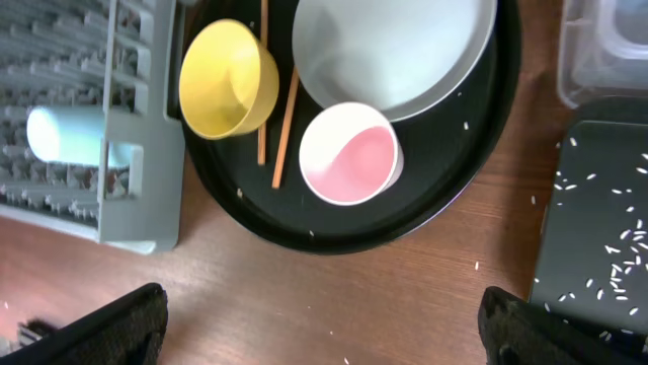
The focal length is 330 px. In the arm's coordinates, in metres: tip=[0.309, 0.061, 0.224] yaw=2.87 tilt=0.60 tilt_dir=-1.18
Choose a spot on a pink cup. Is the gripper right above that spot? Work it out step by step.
Pink cup: pixel (349, 148)
Spot straight below the gripper: (416, 230)
Error right in the image: about -0.050 m
Error up in the image: about 0.069 m
Image right, in the arm's axes = (cos(yaw), sin(yaw)) = (cos(2.87), sin(2.87)) = (-0.963, 0.268)
Image up, in the arm's axes = (-sin(yaw), cos(yaw)) = (-0.268, -0.963)
Move = error right * image right + error up * image up = -0.050 * (-0.963, 0.268) + 0.069 * (-0.268, -0.963) = (0.030, -0.080) m
Goal = tip + move = (0.309, 0.061) + (0.030, -0.080) = (0.339, -0.019) m
Distance to move = sqrt(0.030^2 + (-0.080)^2) = 0.085 m
Lined up (within 0.02 m)? 0.085 >= 0.02, so no
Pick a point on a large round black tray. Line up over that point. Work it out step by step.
Large round black tray: pixel (311, 226)
Spot straight below the gripper: (416, 230)
Error right in the image: about -0.111 m
Error up in the image: about -0.004 m
Image right, in the arm's axes = (cos(yaw), sin(yaw)) = (cos(2.87), sin(2.87)) = (-0.963, 0.268)
Image up, in the arm's axes = (-sin(yaw), cos(yaw)) = (-0.268, -0.963)
Move = error right * image right + error up * image up = -0.111 * (-0.963, 0.268) + (-0.004) * (-0.268, -0.963) = (0.108, -0.026) m
Goal = tip + move = (0.309, 0.061) + (0.108, -0.026) = (0.417, 0.035) m
Distance to move = sqrt(0.108^2 + (-0.026)^2) = 0.111 m
Lined up before moving (within 0.02 m)? 0.111 >= 0.02, so no
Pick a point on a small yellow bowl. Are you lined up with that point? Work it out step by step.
Small yellow bowl: pixel (228, 74)
Spot straight below the gripper: (416, 230)
Error right in the image: about -0.217 m
Error up in the image: about 0.172 m
Image right, in the arm's axes = (cos(yaw), sin(yaw)) = (cos(2.87), sin(2.87)) = (-0.963, 0.268)
Image up, in the arm's axes = (-sin(yaw), cos(yaw)) = (-0.268, -0.963)
Move = error right * image right + error up * image up = -0.217 * (-0.963, 0.268) + 0.172 * (-0.268, -0.963) = (0.163, -0.224) m
Goal = tip + move = (0.309, 0.061) + (0.163, -0.224) = (0.472, -0.163) m
Distance to move = sqrt(0.163^2 + (-0.224)^2) = 0.277 m
Lined up (within 0.02 m)? 0.277 >= 0.02, so no
